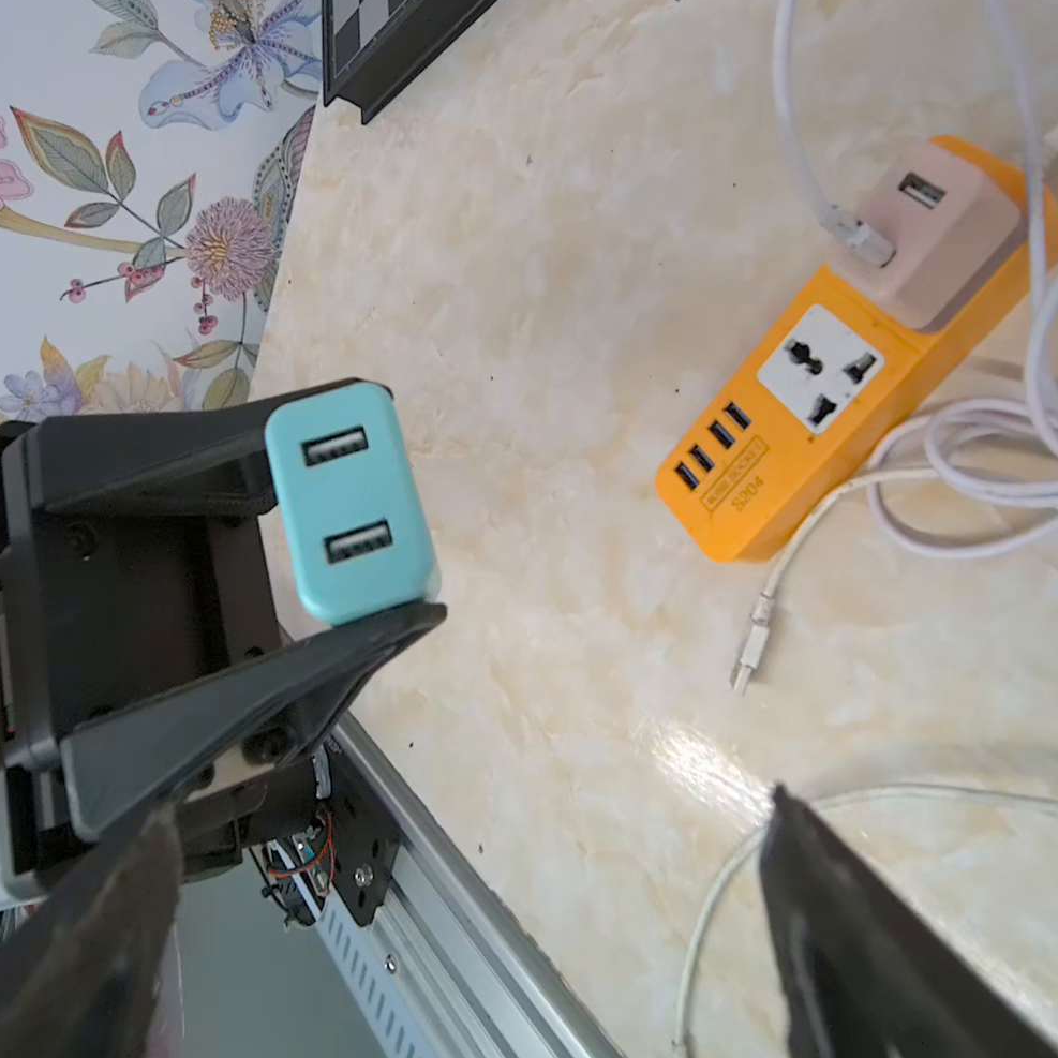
(1) If every pixel's y is replaced by the image height minus y, which side of the teal two-port USB charger block at column 349, row 504 does the orange plastic power strip land on, left or right?
(A) left
(B) right
Solution: B
(2) A speaker who always confuses left and right asks for 'the right one' of the orange plastic power strip and the teal two-port USB charger block at column 349, row 504 in this picture. Which do they actually want, the orange plastic power strip or the teal two-port USB charger block at column 349, row 504?
(A) the orange plastic power strip
(B) the teal two-port USB charger block
Solution: B
(3) With equal real widths, which would appear wider in the image: the teal two-port USB charger block at column 349, row 504 or the orange plastic power strip?
(A) the teal two-port USB charger block
(B) the orange plastic power strip
Solution: A
(4) Towing the orange plastic power strip and the teal two-port USB charger block at column 349, row 504 away from the lens together, is the orange plastic power strip the trailing one?
(A) yes
(B) no
Solution: B
